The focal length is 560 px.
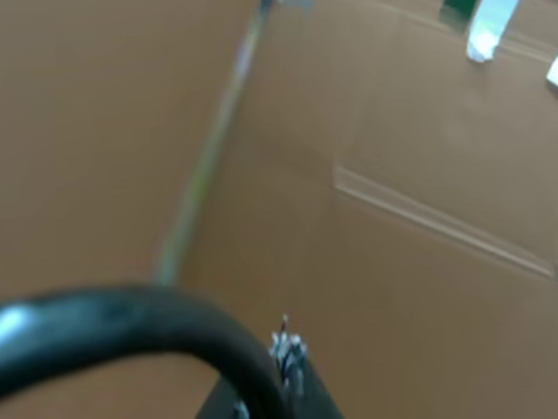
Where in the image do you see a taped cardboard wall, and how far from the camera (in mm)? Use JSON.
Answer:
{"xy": [448, 208], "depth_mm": 913}

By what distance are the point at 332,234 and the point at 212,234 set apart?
0.221 meters

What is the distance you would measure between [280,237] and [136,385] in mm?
351

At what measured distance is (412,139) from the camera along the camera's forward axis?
91.0 centimetres

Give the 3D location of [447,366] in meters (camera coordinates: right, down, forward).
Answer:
(0.284, 0.265, 0.957)

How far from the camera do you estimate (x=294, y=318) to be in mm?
1012

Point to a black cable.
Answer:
(35, 333)

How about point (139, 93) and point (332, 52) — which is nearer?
point (139, 93)

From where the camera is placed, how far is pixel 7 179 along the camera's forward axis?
536 mm

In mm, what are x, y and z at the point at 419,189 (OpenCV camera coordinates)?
(232, -33, 921)

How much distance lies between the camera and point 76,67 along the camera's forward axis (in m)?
0.559

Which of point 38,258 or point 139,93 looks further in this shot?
point 139,93

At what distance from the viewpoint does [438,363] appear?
0.960 m

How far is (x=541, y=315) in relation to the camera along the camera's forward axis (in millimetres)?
904

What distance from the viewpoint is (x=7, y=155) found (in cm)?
52.2

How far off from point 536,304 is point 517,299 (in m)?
0.029

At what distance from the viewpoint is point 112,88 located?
634 millimetres

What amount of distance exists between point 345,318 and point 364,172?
0.259 meters

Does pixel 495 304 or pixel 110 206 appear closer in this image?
pixel 110 206
